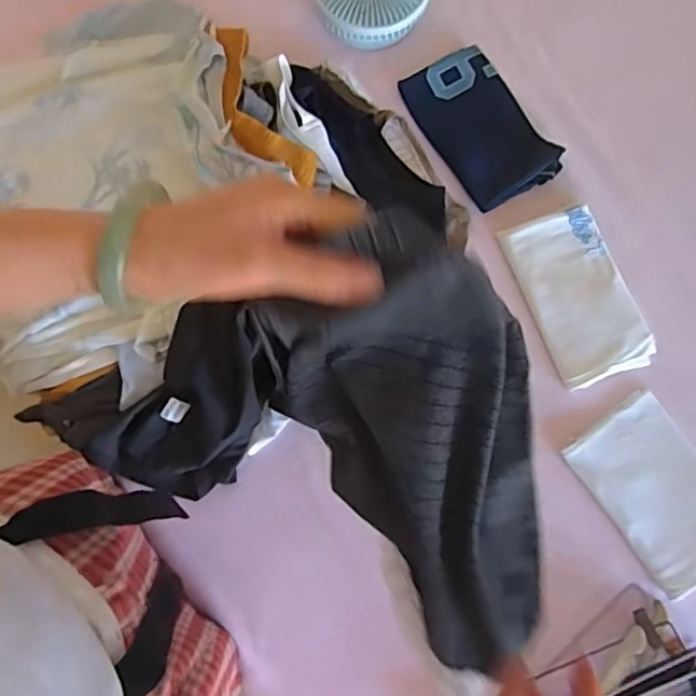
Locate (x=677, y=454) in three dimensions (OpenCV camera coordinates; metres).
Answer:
(0.447, 0.144, 0.851)

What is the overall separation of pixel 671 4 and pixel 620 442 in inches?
27.96

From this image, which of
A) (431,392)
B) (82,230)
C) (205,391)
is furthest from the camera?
(205,391)

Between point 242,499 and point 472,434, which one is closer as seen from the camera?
point 472,434

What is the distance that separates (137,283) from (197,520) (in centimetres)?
61.9

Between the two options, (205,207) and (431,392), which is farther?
(431,392)

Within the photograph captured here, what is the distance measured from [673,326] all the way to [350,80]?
1.947ft

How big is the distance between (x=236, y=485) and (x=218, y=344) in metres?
0.21

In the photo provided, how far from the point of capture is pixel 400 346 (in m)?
0.38

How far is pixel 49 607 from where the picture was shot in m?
0.31

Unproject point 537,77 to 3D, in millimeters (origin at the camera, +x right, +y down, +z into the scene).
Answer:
(301, -432, 982)

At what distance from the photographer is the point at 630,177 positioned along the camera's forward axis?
948 mm

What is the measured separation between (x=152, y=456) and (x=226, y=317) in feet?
0.71

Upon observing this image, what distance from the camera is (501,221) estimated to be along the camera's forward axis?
914 mm

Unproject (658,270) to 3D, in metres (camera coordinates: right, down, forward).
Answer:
(0.456, -0.113, 0.914)

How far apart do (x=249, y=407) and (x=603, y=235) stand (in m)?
0.58

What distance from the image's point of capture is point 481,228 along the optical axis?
0.91 meters

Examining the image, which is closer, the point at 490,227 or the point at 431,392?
the point at 431,392

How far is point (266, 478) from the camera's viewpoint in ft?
2.79

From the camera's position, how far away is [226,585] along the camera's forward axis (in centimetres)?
81.4

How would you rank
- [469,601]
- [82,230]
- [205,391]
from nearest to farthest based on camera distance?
[82,230] < [469,601] < [205,391]

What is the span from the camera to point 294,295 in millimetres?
294

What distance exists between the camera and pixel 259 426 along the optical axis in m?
0.85
